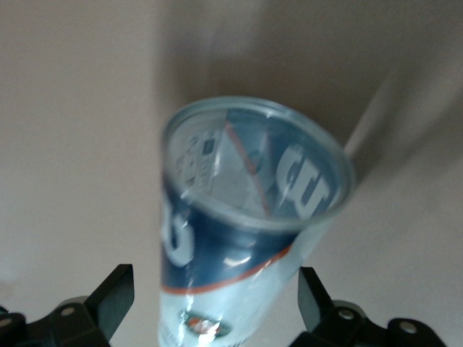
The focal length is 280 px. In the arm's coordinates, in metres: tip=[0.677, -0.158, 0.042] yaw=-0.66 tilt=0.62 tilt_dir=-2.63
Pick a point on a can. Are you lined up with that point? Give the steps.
Can: pixel (257, 180)
Spot straight below the gripper: (216, 282)
Offset right in the picture ≈ 0.017 m
Offset up in the picture ≈ 0.053 m
Picture right, in the arm's axes = (cos(yaw), sin(yaw)) = (cos(-0.66), sin(-0.66)) = (0.790, -0.613)
Picture up, in the arm's axes = (-sin(yaw), cos(yaw)) = (0.613, 0.790)
Move = offset right × picture right + offset up × picture up = 0.017 × (0.790, -0.613) + 0.053 × (0.613, 0.790) = (0.046, 0.031) m
New position = tip + move = (0.677, -0.158) + (0.046, 0.031) = (0.723, -0.127) m
Distance to move = √(0.046² + 0.031²) = 0.055 m
Lined up (within 0.02 m)? 0.055 ≥ 0.02, so no
